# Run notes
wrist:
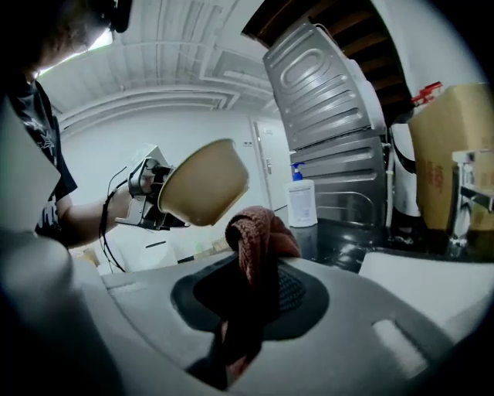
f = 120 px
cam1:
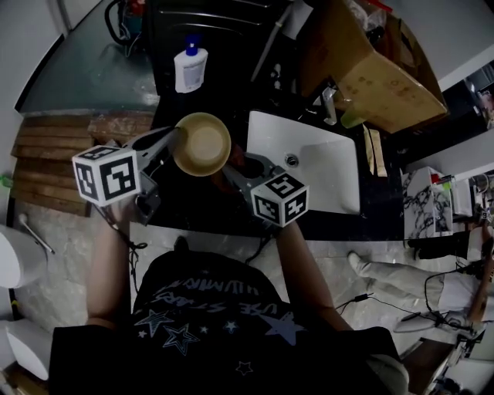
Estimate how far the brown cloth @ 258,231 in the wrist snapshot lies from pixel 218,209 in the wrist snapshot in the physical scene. 0.05 m
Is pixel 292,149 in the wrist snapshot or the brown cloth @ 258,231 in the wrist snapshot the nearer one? the brown cloth @ 258,231 in the wrist snapshot
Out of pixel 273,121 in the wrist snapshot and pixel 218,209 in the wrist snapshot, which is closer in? pixel 218,209 in the wrist snapshot
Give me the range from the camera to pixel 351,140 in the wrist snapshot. 0.39 m
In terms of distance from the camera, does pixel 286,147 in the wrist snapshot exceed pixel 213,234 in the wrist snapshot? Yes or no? yes
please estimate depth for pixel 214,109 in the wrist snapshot 1.89 m
